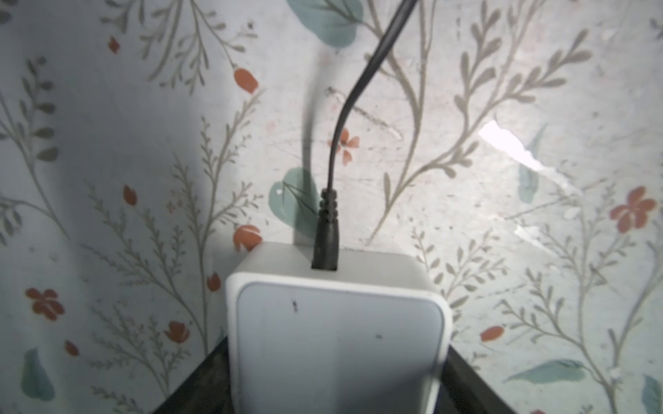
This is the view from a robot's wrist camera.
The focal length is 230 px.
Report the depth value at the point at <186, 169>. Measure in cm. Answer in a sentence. Looking through the camera, the point at <186, 169> is about 8.5 centimeters away.
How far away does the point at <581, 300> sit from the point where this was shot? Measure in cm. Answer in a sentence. Judging by eye, the point at <581, 300> is 8.9 centimeters from the camera.
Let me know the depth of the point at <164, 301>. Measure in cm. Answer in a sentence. The distance between the lens and the point at <164, 301> is 10.0 centimeters.
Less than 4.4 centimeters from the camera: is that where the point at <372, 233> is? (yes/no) No
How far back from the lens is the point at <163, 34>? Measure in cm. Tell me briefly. The point at <163, 34> sits 7.5 centimeters from the camera.
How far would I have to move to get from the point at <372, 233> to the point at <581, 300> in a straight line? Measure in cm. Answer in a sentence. The estimated distance from the point at <581, 300> to the point at <372, 233> is 8.4 centimeters.
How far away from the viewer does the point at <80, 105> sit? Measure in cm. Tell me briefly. The depth at the point at <80, 105> is 8.2 centimeters.
